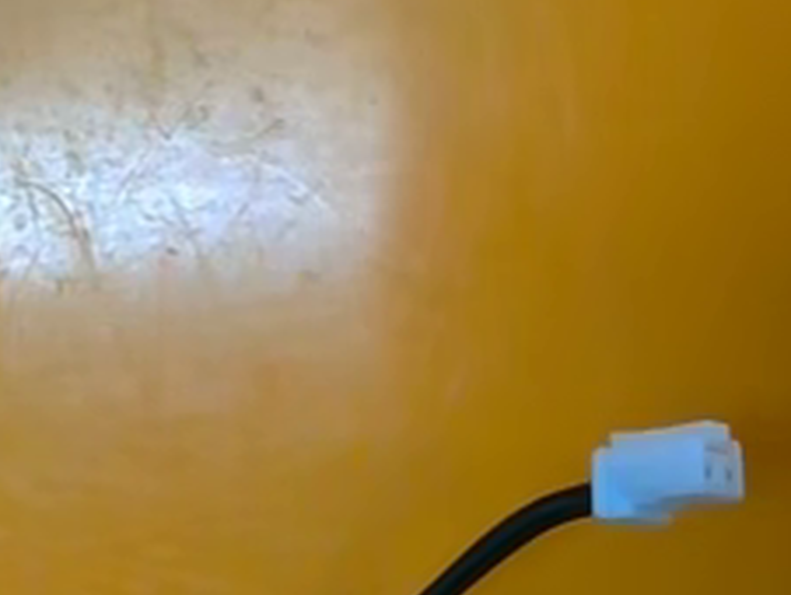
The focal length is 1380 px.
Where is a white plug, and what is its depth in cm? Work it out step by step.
Location: (663, 474)
Edge pixels: (592, 484), (741, 463)
Apparent size = sqrt((741 - 592)**2 + (484 - 463)**2) = 150 px
True size ~ 1.1 cm
Depth = focal length * true size / apparent size = 1380 * 1.1 / 150 = 10.1 cm
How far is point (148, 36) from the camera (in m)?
0.103
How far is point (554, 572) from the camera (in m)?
0.107
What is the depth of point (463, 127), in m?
0.103
